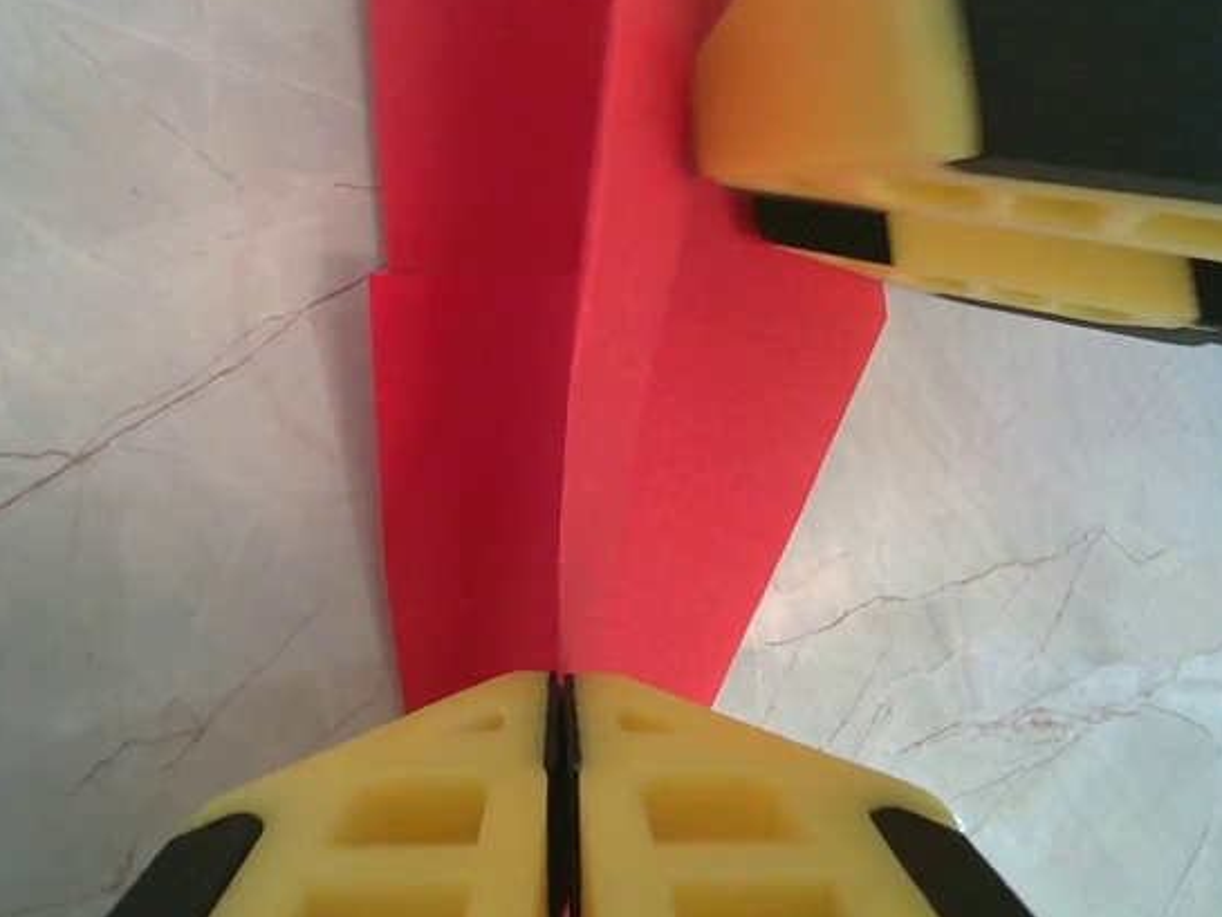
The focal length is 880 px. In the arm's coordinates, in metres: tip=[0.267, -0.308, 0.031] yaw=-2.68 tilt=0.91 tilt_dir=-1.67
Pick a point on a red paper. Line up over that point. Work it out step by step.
Red paper: at (619, 377)
Spot straight below the gripper: (495, 710)
Gap right in the picture ≈ 0.016 m
Gap up in the picture ≈ 0.042 m
Picture right, in the arm's axes = (cos(yaw), sin(yaw)) = (cos(-2.68), sin(-2.68)) = (-0.895, -0.445)
Picture up, in the arm's axes = (-sin(yaw), cos(yaw)) = (0.445, -0.895)
Move = gap right × picture right + gap up × picture up = 0.016 × (-0.895, -0.445) + 0.042 × (0.445, -0.895) = (0.004, -0.045) m
Target = tip + move = (0.267, -0.308) + (0.004, -0.045) = (0.271, -0.353) m
Distance to move = √(0.004² + (-0.045)²) = 0.045 m
Lined up already (within 0.02 m)? 0.045 ≥ 0.02, so no
